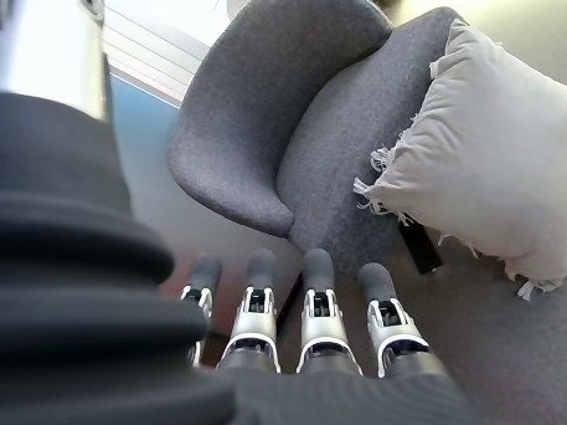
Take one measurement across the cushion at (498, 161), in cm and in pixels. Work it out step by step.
True span ≈ 33.1 cm
Opposite edges: (457, 236), (545, 77)
Span in pixels = √((545 − 457)² + (236 − 77)²) = 182 px
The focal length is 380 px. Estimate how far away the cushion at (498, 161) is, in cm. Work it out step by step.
Distance = focal length × true span ÷ span in pixels = 380 × 33.1 ÷ 182 = 69.1 cm
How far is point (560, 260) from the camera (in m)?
0.71
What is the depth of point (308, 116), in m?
1.26
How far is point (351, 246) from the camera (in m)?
0.80
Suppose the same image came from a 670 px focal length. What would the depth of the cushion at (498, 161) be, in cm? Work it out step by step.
Distance = focal length × true span ÷ span in pixels = 670 × 33.1 ÷ 182 = 121.9 cm
